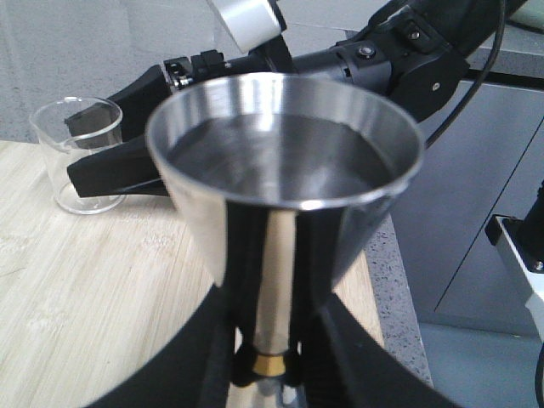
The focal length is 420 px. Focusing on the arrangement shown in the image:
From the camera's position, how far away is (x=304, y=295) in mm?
76

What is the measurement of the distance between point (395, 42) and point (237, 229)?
10.39 inches

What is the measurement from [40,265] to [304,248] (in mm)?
219

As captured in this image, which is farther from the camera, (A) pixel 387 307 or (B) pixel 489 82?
(B) pixel 489 82

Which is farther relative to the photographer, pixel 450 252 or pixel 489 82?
pixel 450 252

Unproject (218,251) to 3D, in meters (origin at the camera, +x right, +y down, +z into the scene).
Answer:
(-0.009, 0.011, 0.069)

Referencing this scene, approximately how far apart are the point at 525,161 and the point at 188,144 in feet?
3.05

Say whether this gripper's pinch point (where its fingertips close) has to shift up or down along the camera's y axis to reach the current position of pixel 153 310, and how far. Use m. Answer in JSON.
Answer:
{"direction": "down", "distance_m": 0.031}

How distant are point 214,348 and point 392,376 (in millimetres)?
32

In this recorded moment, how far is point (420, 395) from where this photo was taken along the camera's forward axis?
0.216 ft

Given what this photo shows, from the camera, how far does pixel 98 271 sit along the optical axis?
23.5 centimetres

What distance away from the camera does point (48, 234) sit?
25.3 cm

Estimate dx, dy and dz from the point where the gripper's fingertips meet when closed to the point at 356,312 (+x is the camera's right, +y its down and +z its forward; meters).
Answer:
(0.046, 0.036, 0.114)

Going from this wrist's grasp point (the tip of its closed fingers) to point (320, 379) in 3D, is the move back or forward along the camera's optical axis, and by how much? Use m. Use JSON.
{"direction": "back", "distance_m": 0.031}

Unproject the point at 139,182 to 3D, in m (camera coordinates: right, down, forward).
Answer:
(-0.079, -0.003, 0.251)

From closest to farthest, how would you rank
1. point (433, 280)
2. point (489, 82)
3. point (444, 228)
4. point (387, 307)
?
point (387, 307), point (489, 82), point (444, 228), point (433, 280)

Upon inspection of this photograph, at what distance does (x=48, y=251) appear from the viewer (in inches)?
9.54

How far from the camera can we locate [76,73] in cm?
57.6

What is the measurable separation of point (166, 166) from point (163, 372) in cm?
3.5

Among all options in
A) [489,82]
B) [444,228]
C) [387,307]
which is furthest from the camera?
[444,228]

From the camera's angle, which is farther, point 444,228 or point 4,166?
point 444,228

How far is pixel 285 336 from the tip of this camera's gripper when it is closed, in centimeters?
2.7

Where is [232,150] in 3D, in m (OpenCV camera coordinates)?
(-0.009, -0.008, 0.090)

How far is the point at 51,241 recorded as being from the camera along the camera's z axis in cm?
24.8

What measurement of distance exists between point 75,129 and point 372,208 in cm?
24.2

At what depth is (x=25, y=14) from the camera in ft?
1.80

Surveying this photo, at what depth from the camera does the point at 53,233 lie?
10.00 inches
